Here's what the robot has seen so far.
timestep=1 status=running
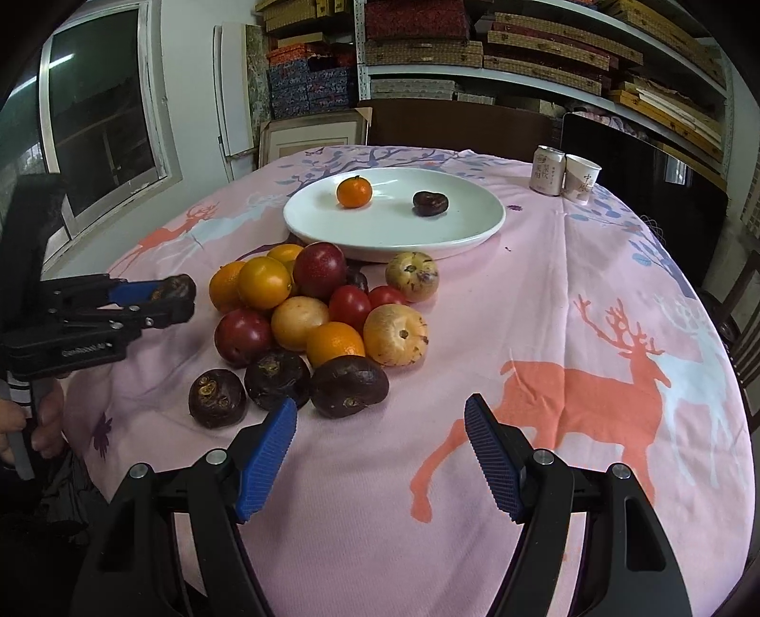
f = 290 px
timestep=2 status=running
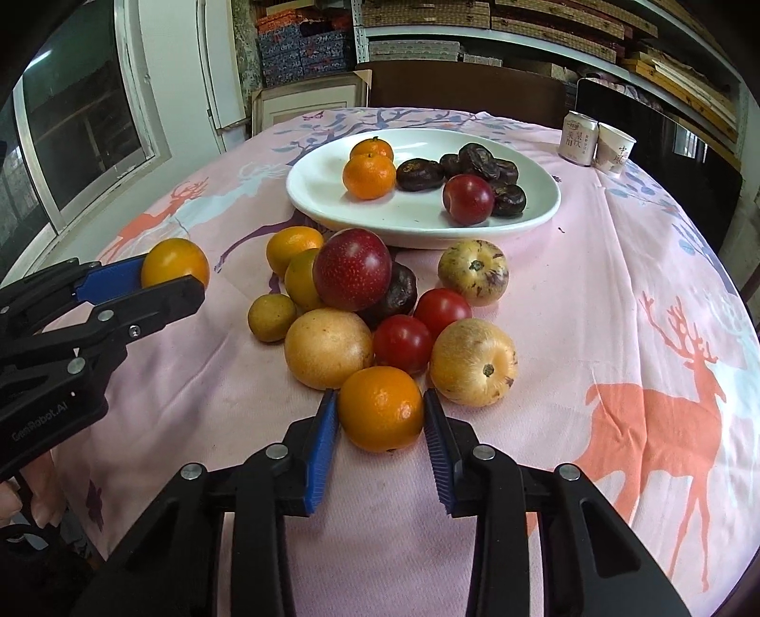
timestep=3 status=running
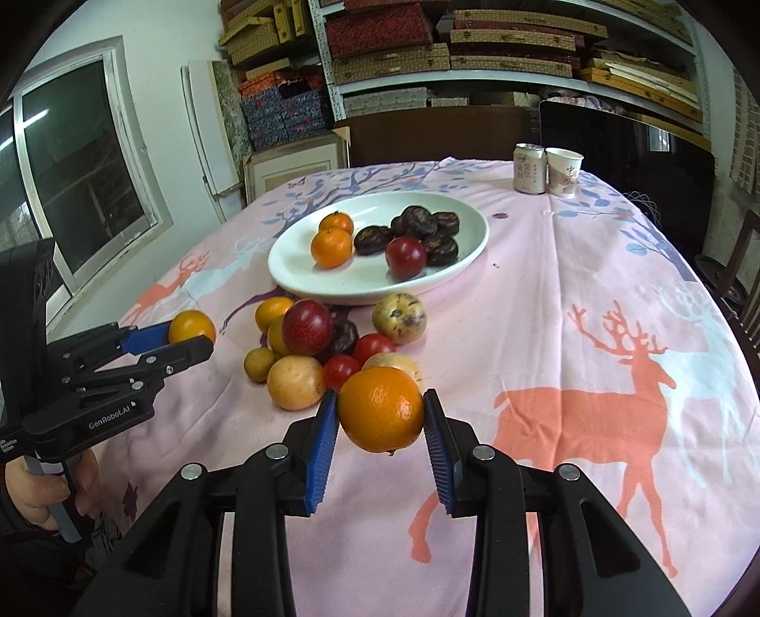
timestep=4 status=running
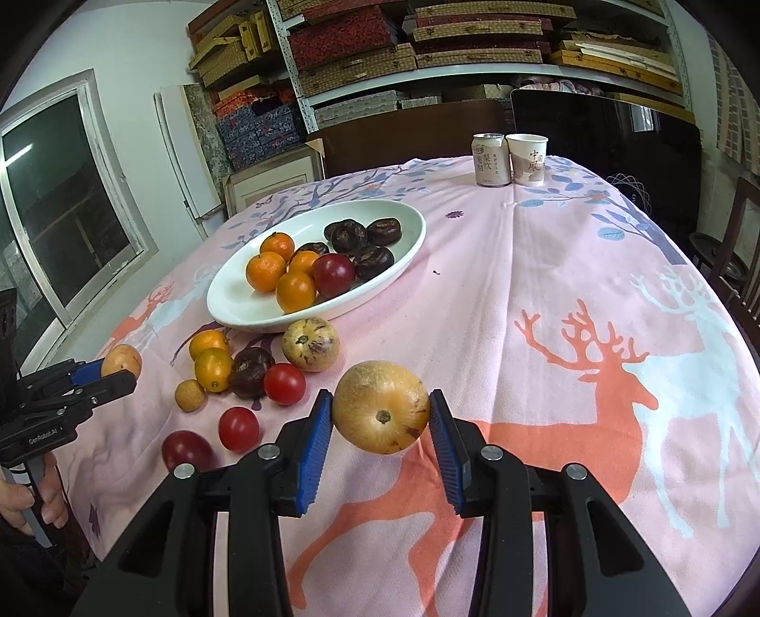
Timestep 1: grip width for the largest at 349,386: 4.0 centimetres
